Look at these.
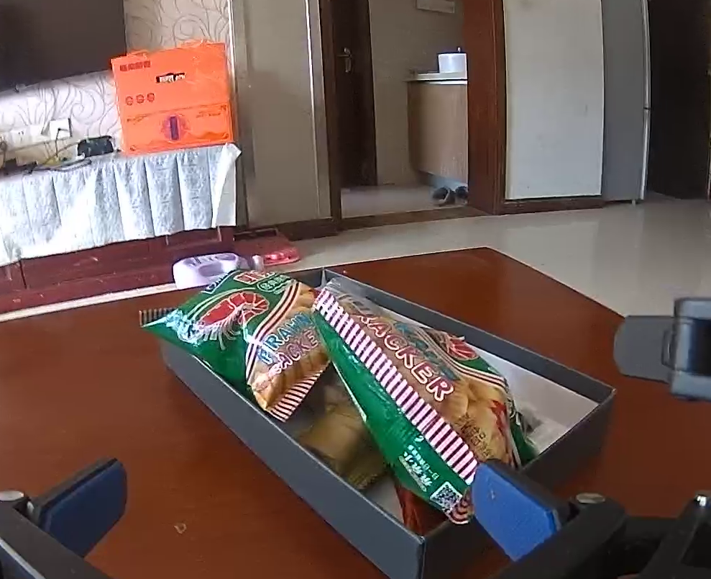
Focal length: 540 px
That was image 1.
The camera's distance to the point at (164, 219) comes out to 6.2 feet.
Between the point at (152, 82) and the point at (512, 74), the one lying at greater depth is the point at (512, 74).
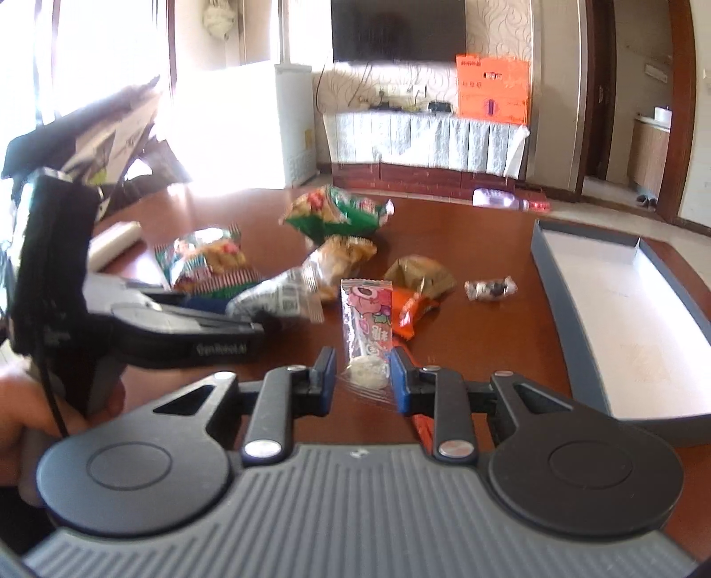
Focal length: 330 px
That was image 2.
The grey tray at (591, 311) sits 0.9 feet from the camera.
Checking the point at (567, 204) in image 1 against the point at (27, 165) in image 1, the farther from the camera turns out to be the point at (567, 204) in image 1.
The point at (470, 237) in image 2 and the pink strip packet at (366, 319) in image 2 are 1.0 feet apart.
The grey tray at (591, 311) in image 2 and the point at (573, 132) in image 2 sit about 7.1 feet from each other.
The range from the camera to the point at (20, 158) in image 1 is 6.4 feet.
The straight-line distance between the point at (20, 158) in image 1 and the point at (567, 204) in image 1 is 9.8 feet.
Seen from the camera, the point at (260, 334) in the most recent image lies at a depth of 0.6 feet.
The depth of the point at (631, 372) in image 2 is 0.7 feet.
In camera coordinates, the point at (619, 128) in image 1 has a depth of 10.2 feet.
